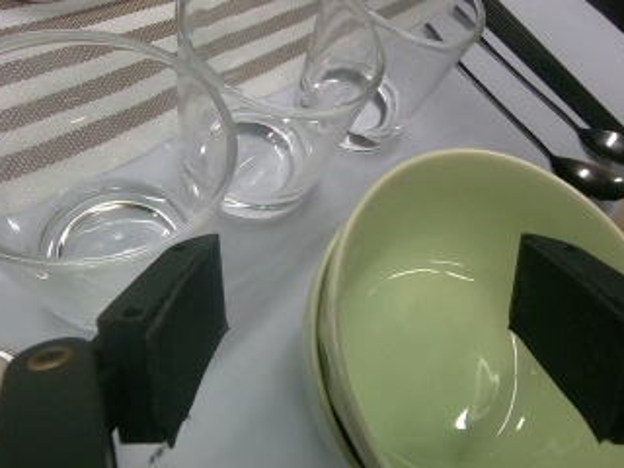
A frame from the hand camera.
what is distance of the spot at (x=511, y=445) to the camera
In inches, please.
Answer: 6 in.
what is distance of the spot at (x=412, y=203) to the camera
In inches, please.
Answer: 6 in.
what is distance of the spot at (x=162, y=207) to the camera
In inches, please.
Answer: 8 in.
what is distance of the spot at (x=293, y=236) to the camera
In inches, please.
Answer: 8 in.
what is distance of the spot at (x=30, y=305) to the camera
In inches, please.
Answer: 6 in.
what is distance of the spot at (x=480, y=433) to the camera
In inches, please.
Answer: 6 in.
